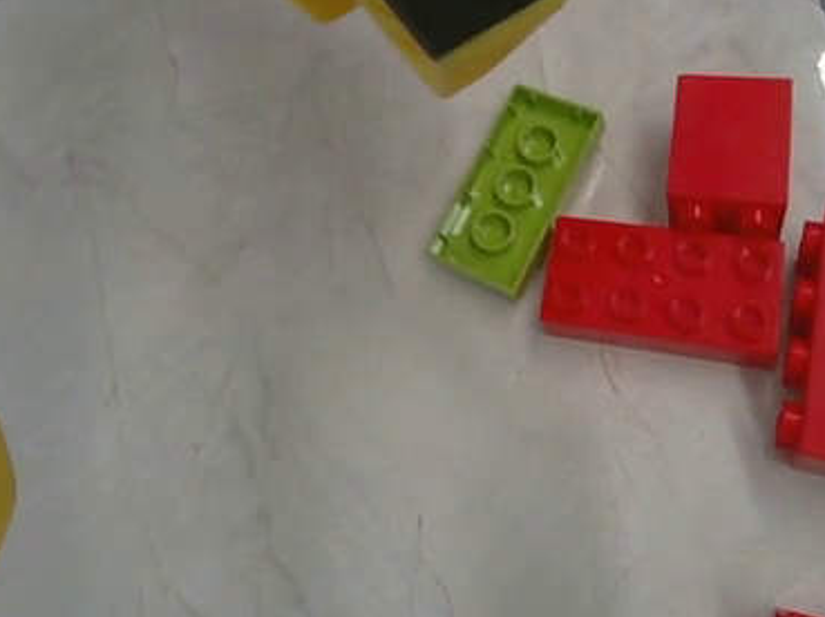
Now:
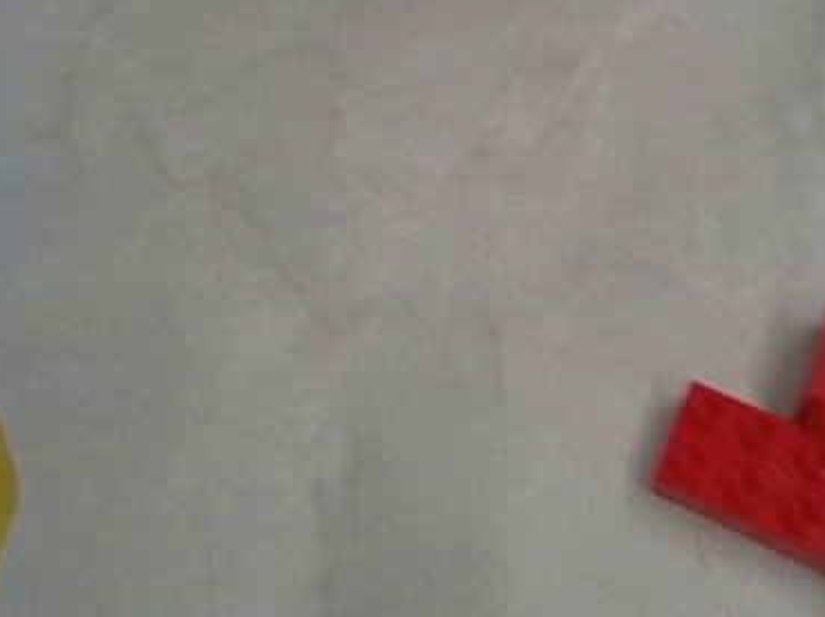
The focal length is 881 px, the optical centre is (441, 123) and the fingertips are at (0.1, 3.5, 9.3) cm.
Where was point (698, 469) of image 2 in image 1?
[578, 300]
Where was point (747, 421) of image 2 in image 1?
[618, 239]
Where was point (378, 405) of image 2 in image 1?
[275, 333]
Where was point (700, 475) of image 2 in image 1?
[582, 304]
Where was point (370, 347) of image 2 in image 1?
[255, 279]
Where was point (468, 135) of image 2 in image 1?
[306, 43]
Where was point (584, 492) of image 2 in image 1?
[487, 355]
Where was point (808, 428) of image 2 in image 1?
[676, 227]
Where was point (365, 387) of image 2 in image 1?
[258, 319]
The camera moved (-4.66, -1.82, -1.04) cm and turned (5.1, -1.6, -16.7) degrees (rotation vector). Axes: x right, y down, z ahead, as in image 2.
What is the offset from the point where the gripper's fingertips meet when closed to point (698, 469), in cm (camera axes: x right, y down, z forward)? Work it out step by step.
Same point in image 1: (578, 300)
Lens distortion: small
With the camera's turn undone = (578, 300) rotated by (-5.1, 1.6, 16.7) degrees = (537, 420)
Parallax in x = 537 − 698 = -161 px
Pixels from centre = 537 − 441 = 96 px
Depth = (focal length × move right − pixels from centre × move ahead) / parallax = (881 × (-4.66) − 96 × (-1.04)) / (-161) = (-4105.46 − (-99.84)) / (-161) = -4005.62 / (-161) = 24.9 cm
Right of the camera = (x − centre x) × depth / focal length = (698 − 441) × 24.9 / 881 = 7.3 cm
Down from the camera = (y − centre y) × depth / focal length = (469 − 123) × 24.9 / 881 = 9.8 cm
Offset = (right, down, depth) − fingertips = (7.3, 9.8, 24.9) − (0.1, 3.5, 9.3) = (7.2, 6.3, 15.6) cm
Between the fingers? no
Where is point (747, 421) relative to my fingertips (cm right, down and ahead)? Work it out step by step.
Same point in image 1: (618, 239)
Lens distortion: small
With the camera's turn undone = (618, 239) rotated by (-5.1, 1.6, 16.7) degrees = (593, 371)
Parallax in x = 593 − 747 = -154 px
Pixels from centre = 593 − 441 = 152 px
Depth = (focal length × move right − pixels from centre × move ahead) / parallax = (881 × (-4.66) − 152 × (-1.04)) / (-154) = (-4105.46 − (-158.08)) / (-154) = -3947.38 / (-154) = 25.6 cm
Right of the camera = (x − centre x) × depth / focal length = (747 − 441) × 25.6 / 881 = 8.9 cm
Down from the camera = (y − centre y) × depth / focal length = (421 − 123) × 25.6 / 881 = 8.7 cm
Offset = (right, down, depth) − fingertips = (8.9, 8.7, 25.6) − (0.1, 3.5, 9.3) = (8.8, 5.2, 16.3) cm
Between the fingers? no
